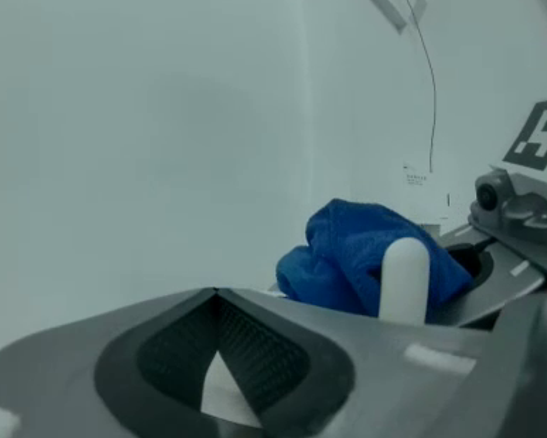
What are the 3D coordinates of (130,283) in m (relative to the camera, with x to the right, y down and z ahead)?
(-0.247, 0.127, 0.327)

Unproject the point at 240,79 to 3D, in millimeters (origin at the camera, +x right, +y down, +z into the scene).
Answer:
(-60, -316, 420)

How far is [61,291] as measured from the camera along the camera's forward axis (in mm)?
249

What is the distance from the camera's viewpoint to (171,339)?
0.07 meters

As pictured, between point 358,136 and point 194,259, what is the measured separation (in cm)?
47.5

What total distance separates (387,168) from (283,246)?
1.362 feet

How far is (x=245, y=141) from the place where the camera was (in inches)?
17.43

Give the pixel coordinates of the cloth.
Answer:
(361,262)

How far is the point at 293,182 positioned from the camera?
53.9 cm

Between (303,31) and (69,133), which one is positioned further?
(303,31)

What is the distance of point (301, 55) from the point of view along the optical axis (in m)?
0.54

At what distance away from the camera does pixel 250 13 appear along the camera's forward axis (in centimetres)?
41.8

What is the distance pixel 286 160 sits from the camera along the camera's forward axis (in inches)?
20.42

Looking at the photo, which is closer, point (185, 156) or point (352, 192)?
point (185, 156)

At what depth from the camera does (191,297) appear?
0.10 meters

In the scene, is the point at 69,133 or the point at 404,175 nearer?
the point at 69,133

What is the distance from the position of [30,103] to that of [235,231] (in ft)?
1.53

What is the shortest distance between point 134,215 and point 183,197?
9.6cm
